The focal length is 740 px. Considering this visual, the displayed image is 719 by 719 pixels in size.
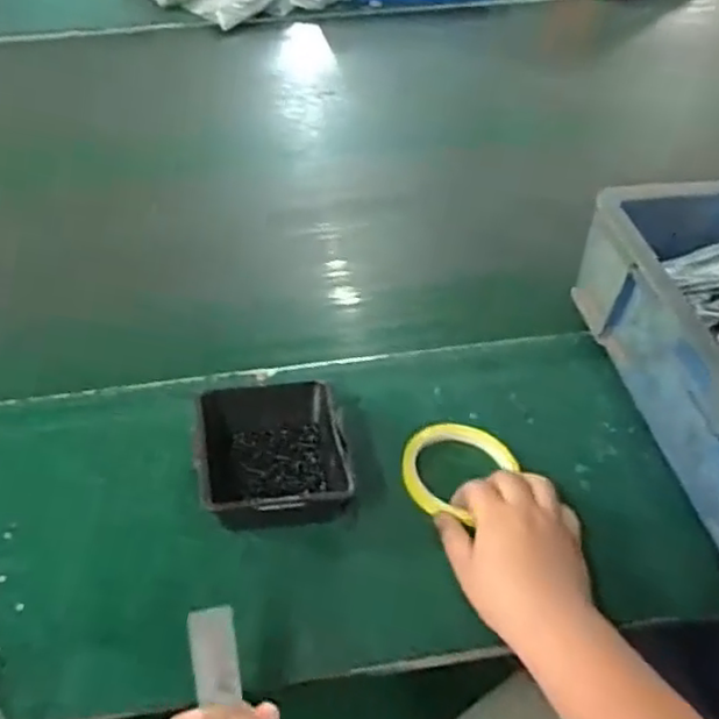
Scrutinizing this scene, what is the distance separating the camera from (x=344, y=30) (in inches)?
52.36

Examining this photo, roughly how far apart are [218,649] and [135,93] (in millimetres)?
1254

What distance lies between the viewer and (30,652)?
52.7 centimetres

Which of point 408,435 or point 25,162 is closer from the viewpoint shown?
point 408,435

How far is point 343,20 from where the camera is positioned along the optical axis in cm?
132.0

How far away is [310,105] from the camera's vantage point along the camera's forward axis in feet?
4.550

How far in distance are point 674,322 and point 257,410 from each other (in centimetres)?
34.8

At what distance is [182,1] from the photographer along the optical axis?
1.265m

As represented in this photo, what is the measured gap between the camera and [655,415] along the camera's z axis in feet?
2.288

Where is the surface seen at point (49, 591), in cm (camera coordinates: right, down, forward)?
(-24.2, 18.1, 55.7)

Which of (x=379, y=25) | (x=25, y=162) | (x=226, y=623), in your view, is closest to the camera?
(x=226, y=623)

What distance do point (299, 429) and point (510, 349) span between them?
252 mm

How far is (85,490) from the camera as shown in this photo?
621mm

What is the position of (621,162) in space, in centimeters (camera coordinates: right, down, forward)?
(71.4, -55.1, 216.1)

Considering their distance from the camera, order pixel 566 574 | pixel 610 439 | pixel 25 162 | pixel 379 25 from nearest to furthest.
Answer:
pixel 566 574
pixel 610 439
pixel 25 162
pixel 379 25

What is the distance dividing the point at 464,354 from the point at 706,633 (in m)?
0.665

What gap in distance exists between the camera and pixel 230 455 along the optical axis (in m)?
0.632

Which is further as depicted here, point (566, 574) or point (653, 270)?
point (653, 270)

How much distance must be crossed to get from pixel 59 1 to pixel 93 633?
1.264 meters

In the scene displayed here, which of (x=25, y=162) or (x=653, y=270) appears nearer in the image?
(x=653, y=270)

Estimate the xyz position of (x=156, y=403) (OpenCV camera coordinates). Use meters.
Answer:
(-0.192, 0.041, 0.679)

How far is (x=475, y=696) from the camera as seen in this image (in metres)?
0.808

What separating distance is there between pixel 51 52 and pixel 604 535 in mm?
1289
